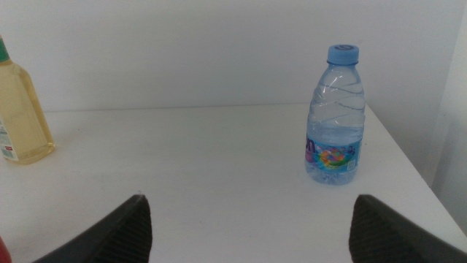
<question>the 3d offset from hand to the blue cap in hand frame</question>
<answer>0.103 metres right, 0.028 metres up, 0.239 metres forward</answer>
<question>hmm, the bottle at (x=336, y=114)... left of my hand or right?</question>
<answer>right</answer>
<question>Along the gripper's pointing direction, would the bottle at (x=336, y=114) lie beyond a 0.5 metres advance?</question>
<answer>no</answer>
